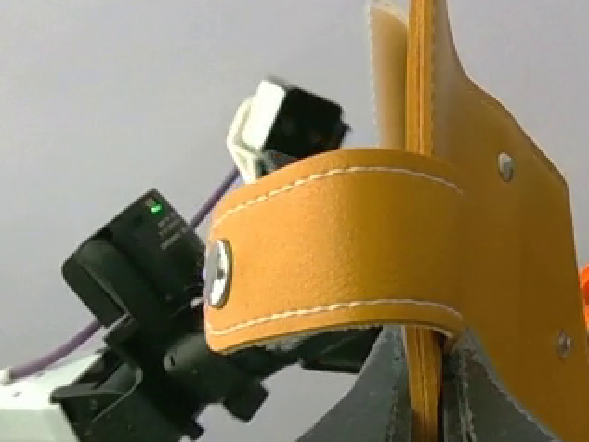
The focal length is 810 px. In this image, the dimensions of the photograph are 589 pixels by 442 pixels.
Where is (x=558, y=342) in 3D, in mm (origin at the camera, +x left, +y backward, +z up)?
(-55, -162, -26)

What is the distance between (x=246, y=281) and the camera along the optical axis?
0.355ft

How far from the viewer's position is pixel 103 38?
0.877m

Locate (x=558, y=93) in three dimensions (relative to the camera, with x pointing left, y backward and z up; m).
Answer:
(-0.303, -0.892, 0.147)

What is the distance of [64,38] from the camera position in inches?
34.49

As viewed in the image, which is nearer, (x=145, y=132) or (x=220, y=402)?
(x=220, y=402)

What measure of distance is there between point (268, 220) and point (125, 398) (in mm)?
377

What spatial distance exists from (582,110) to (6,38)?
0.617 m

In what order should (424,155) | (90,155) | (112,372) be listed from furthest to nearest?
(90,155) > (112,372) > (424,155)

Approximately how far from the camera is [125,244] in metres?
0.436

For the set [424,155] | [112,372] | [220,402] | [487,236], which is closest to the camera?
[424,155]

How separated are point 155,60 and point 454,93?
77.8 centimetres

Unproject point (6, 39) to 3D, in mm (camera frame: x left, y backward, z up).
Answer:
(282, -874, 181)

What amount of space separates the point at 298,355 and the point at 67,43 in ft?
1.981

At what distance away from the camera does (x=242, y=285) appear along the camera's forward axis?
0.108m

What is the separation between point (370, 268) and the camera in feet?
0.320

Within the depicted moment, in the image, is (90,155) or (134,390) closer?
(134,390)

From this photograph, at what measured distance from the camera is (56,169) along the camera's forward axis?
0.872 m

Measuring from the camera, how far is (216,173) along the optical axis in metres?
0.877

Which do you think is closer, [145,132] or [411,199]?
[411,199]

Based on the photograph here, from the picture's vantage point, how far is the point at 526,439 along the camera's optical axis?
8.7 cm

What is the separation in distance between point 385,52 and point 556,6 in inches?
33.60

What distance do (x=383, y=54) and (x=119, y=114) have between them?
0.781 m
